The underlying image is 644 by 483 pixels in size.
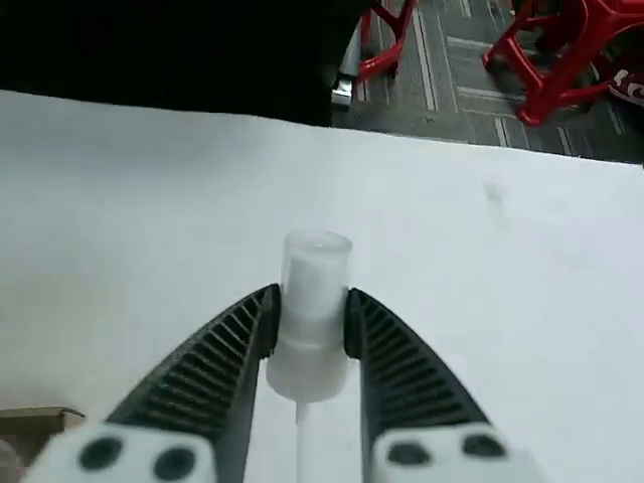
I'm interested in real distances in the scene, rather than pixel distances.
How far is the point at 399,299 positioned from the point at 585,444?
0.186 metres

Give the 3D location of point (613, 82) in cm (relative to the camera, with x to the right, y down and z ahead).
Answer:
(97.5, -55.4, 157.4)

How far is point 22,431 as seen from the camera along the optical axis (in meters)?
0.284

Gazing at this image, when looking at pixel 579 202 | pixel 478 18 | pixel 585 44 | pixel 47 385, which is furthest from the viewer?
pixel 478 18

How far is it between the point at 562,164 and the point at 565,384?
237 mm

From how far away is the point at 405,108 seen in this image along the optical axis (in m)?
1.435

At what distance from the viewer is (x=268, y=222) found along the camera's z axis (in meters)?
0.400

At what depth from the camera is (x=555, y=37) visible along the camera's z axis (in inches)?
63.48

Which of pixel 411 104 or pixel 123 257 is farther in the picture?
pixel 411 104

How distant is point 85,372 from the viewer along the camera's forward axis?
1.066 ft

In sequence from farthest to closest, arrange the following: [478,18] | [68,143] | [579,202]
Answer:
1. [478,18]
2. [579,202]
3. [68,143]

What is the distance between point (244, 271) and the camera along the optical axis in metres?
0.377

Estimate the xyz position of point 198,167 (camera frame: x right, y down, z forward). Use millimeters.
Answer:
(-120, -67, 409)

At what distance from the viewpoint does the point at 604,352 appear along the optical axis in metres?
0.405

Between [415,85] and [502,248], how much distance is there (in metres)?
1.178

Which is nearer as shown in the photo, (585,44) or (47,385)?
(47,385)

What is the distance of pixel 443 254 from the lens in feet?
1.372

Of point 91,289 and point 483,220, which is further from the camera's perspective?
point 483,220

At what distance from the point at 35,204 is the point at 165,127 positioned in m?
0.126

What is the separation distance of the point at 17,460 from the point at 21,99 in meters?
0.301

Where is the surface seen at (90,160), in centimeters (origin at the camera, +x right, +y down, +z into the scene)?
(-20.8, -7.0, 39.2)

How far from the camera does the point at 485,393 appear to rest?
37.0 cm

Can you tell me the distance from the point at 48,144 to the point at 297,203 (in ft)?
0.716
